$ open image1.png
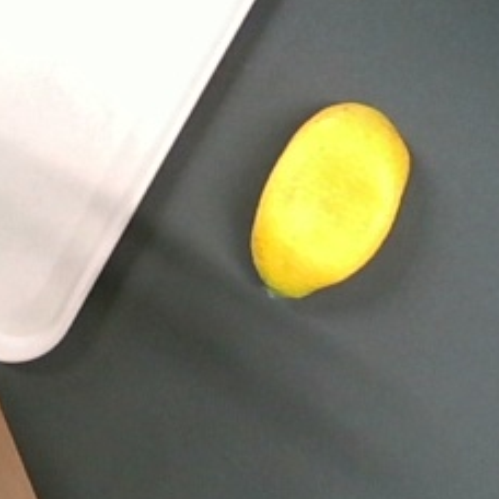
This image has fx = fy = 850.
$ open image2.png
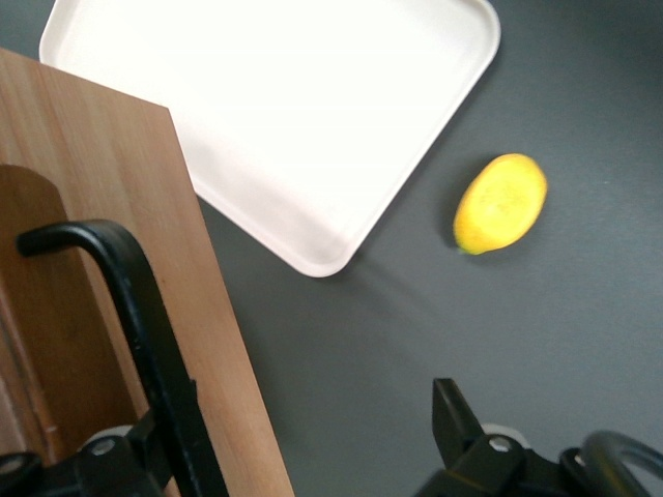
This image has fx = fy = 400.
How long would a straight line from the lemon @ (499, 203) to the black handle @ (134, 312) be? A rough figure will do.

approx. 0.27 m

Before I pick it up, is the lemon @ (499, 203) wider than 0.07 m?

no

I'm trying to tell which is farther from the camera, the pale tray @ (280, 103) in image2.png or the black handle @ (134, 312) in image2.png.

the pale tray

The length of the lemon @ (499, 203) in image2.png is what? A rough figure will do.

approx. 0.09 m

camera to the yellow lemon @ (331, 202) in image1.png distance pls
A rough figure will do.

approx. 0.34 m

